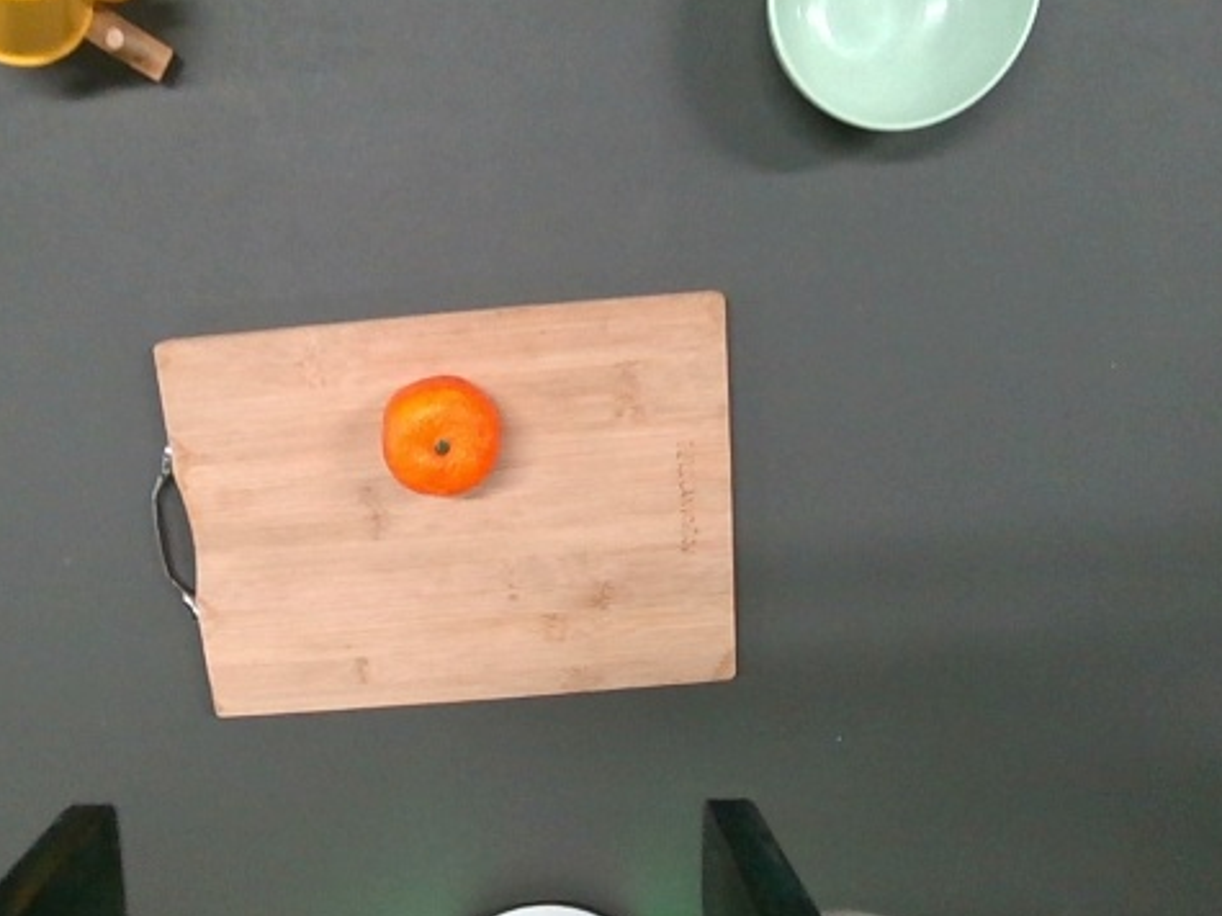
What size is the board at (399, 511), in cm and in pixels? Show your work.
Physical size ≈ 32.8 cm
Opposite edges: (189, 529), (732, 485)
Apparent size = √((732 − 189)² + (529 − 485)²) = 545 px
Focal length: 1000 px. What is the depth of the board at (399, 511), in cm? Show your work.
Distance = focal length × physical size / apparent size = 1000 × 32.8 / 545 = 60.2 cm
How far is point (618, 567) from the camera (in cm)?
60.6
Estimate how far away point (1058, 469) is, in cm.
60.1
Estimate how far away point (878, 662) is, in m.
0.632
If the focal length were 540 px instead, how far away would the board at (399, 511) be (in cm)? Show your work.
Distance = focal length × physical size / apparent size = 540 × 32.8 / 545 = 32.5 cm
